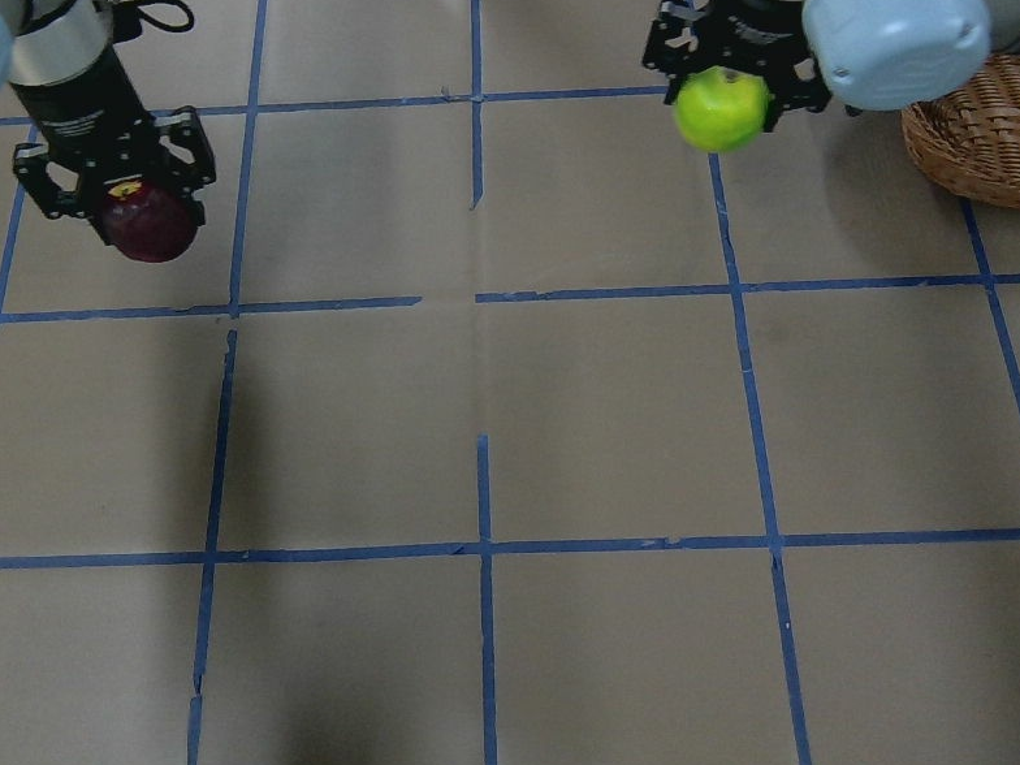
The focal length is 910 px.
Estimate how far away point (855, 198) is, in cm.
90.5
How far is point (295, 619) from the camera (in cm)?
77.2
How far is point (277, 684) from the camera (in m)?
0.749
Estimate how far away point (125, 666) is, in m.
0.763
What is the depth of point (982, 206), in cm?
89.4
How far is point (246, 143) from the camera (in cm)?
98.1
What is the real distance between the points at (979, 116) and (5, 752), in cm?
106.3
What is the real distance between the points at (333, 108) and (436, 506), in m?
0.450
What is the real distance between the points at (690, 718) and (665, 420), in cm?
24.7
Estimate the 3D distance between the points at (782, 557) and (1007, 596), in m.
0.181
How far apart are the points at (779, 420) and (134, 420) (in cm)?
59.5
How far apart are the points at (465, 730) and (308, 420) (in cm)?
29.8
